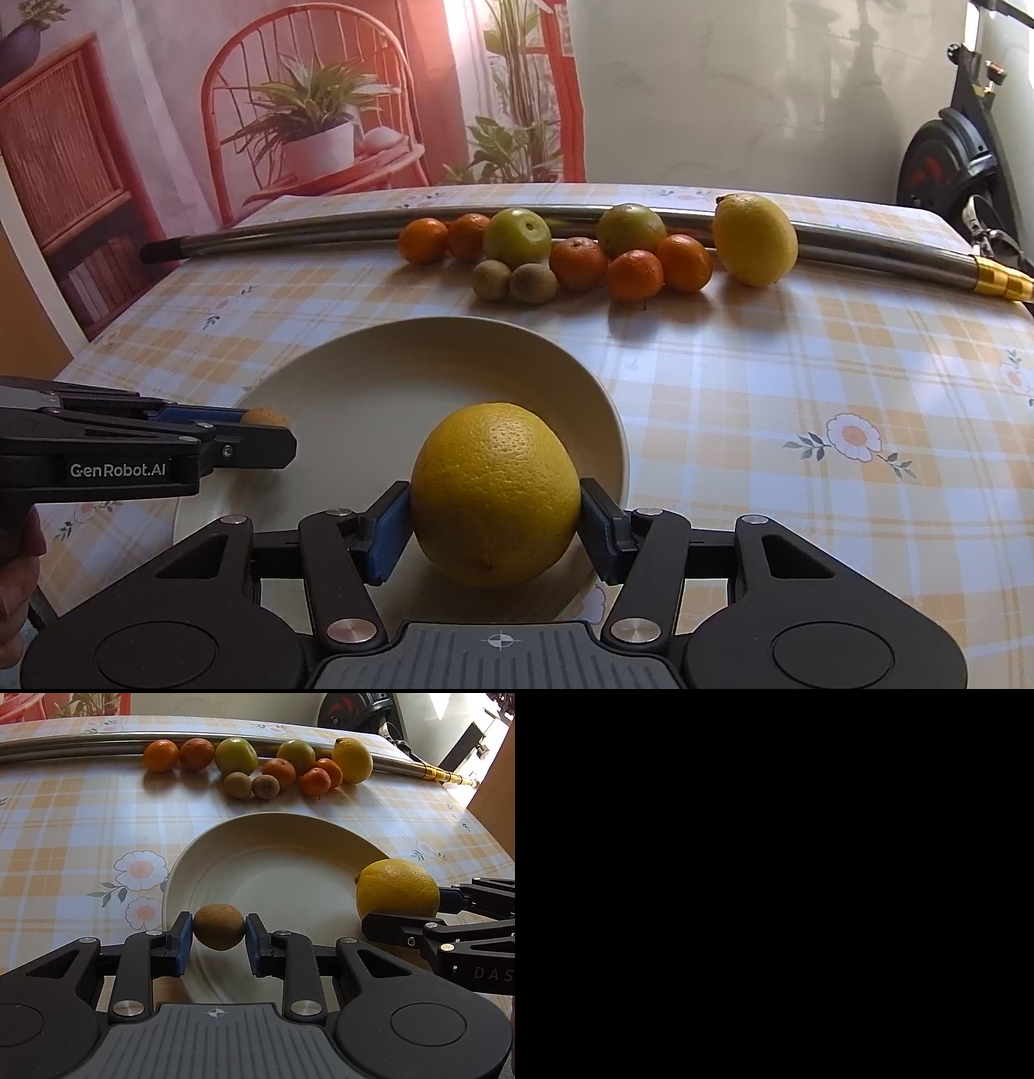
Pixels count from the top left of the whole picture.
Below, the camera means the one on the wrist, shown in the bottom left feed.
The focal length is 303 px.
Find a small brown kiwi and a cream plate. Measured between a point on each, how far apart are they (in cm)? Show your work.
Small brown kiwi: at (219, 926), depth ≈ 13.8 cm
Cream plate: at (263, 838), depth ≈ 24.0 cm
Offset in the image plane ≈ 5.8 cm
Depth offset = 24.0 - 13.8 = 10.2 cm
Distance = sqrt(offset in the image plane^2 + depth offset^2) = sqrt(5.8^2 + 10.2^2) = 11.7 cm
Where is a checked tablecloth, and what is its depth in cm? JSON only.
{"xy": [21, 826], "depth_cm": 22.7}
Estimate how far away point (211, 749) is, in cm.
31.0
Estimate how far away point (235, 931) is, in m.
0.138
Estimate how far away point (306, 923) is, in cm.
20.0
